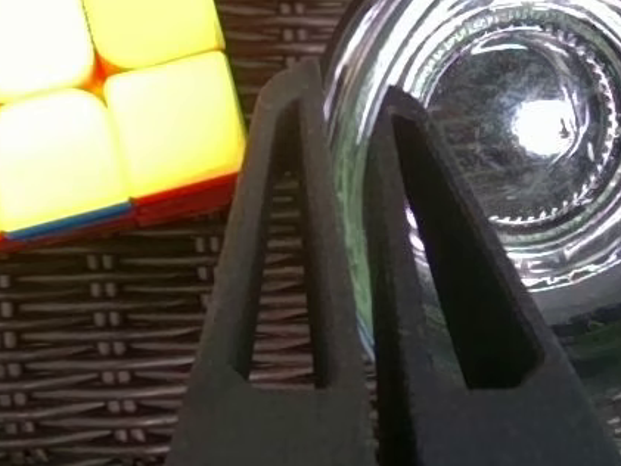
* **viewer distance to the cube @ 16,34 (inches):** 5
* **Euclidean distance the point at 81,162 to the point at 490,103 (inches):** 2
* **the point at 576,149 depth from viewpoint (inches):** 5
